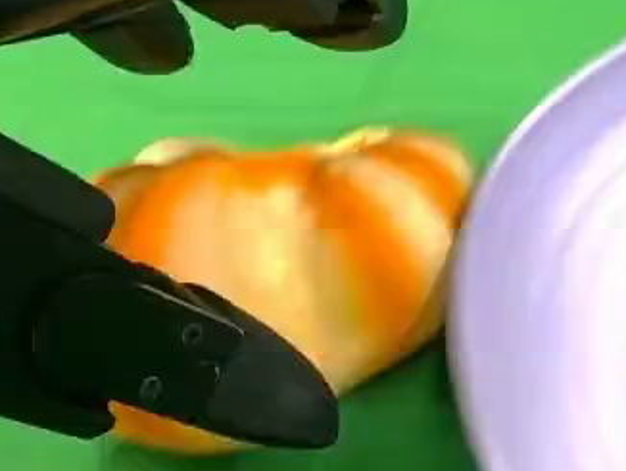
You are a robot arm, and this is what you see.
Estimate the distance from the camera to the point at (114,97). Round it. Spell it out.

Thirty-two centimetres.

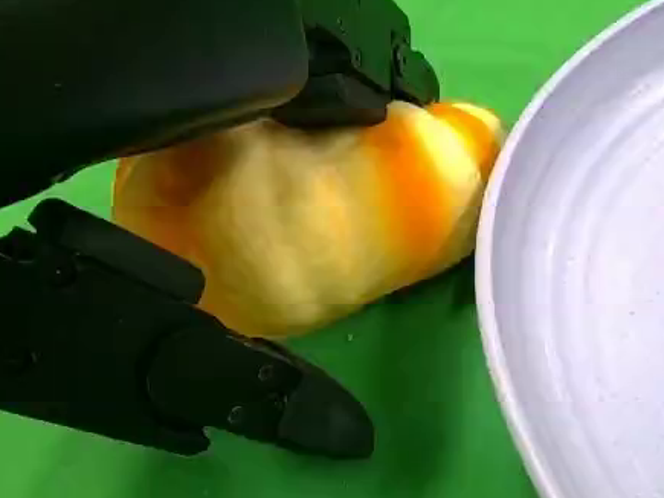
Estimate the distance from the camera to the point at (568,433). Round it. Spell it out.

Ten centimetres.

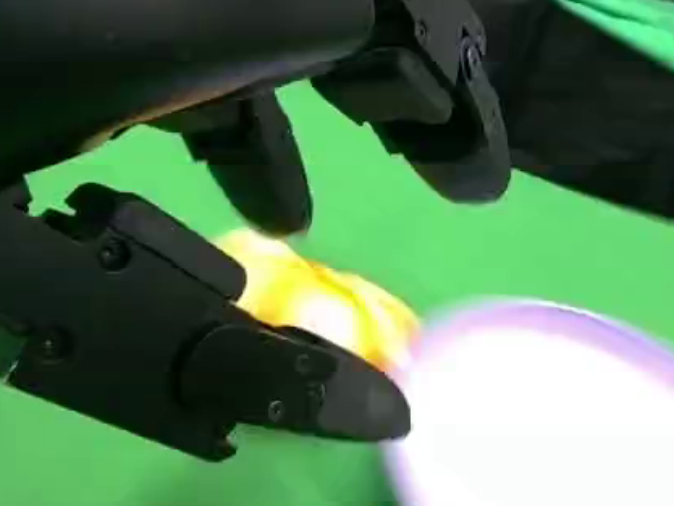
Estimate the distance from the camera to the point at (589,204). Round it. Spell it out.

Fifty centimetres.

